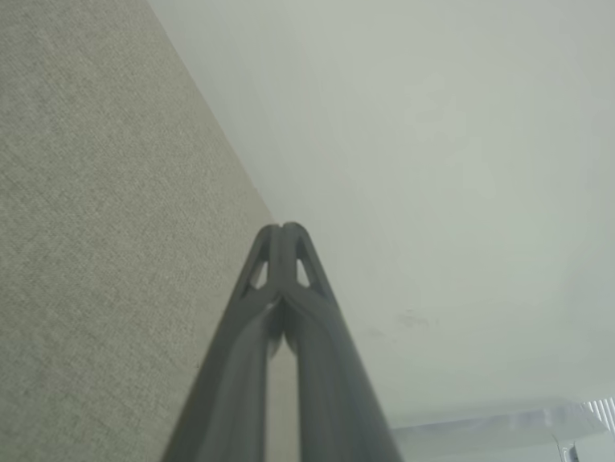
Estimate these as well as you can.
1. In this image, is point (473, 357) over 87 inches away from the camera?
No
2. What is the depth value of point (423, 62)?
55.3 centimetres
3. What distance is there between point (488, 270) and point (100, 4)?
77.7 centimetres
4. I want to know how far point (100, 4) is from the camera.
26.3 centimetres
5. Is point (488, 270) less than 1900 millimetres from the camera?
Yes
